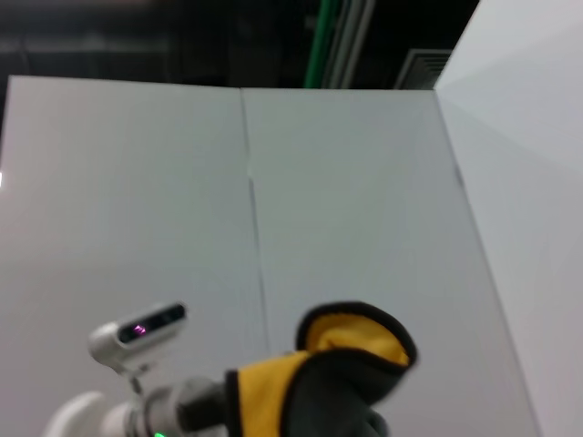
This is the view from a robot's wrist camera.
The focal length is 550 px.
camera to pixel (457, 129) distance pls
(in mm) 999mm.
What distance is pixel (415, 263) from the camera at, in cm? 86.7cm.
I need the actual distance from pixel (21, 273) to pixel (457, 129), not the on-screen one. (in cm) 74.3cm.
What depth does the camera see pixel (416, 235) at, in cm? 89.2cm.
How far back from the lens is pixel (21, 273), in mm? 741mm.
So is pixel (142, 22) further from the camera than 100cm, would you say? Yes.
